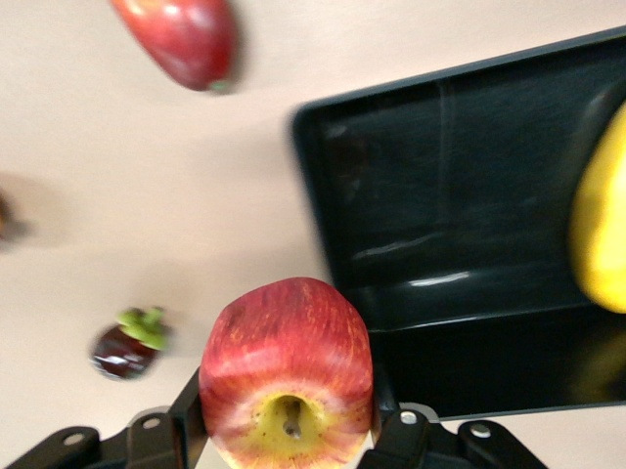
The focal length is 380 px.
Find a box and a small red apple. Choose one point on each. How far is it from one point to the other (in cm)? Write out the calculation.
Box: at (442, 175), depth ≈ 29.9 cm
Small red apple: at (288, 376), depth ≈ 12.3 cm
Offset across the image ≈ 14.5 cm
Depth offset = 29.9 - 12.3 = 17.6 cm
Straight-line distance = √(offset across the image² + depth offset²) = √(14.5² + 17.6²) = 22.8 cm
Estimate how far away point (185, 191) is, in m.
0.33
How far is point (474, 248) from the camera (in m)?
0.32
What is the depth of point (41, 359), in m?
0.43
